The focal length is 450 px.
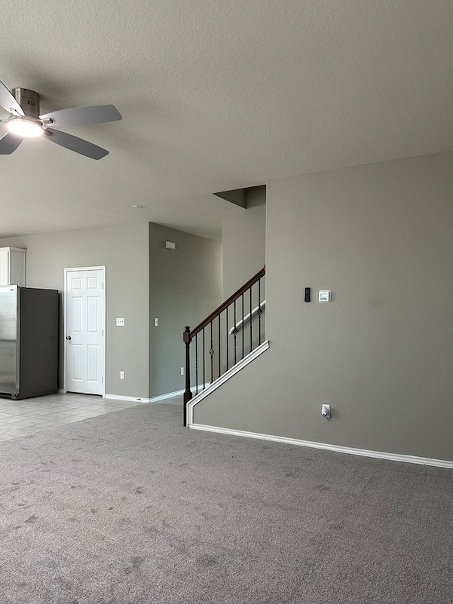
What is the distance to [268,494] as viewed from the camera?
3.14m

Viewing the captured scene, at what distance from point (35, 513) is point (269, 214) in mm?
3276

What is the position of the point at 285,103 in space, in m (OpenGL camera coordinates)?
(0.38, 1.30, -2.94)

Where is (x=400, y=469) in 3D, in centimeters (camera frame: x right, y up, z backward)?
(143, -138, -364)

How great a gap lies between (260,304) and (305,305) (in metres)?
0.84

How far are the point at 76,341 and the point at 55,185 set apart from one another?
3238 mm

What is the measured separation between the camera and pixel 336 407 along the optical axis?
4.16m

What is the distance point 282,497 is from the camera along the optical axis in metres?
3.08

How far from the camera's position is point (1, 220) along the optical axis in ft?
21.5

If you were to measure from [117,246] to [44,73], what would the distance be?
437 cm

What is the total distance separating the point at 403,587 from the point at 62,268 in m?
6.76

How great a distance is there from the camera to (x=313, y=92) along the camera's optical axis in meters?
2.80

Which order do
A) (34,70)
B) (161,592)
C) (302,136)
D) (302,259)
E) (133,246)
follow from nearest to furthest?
1. (161,592)
2. (34,70)
3. (302,136)
4. (302,259)
5. (133,246)

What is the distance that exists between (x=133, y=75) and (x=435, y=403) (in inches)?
132

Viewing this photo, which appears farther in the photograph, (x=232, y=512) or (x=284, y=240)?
(x=284, y=240)

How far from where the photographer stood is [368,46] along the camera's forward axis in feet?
7.61

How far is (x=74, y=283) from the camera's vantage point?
739 cm

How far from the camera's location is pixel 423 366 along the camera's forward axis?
382 cm

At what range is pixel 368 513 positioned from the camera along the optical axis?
111 inches

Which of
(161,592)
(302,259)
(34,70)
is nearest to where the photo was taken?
(161,592)

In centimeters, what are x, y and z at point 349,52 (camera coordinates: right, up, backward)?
(65, 131, -237)

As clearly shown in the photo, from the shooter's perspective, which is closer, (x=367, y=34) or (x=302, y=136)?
(x=367, y=34)

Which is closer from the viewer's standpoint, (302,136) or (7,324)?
(302,136)
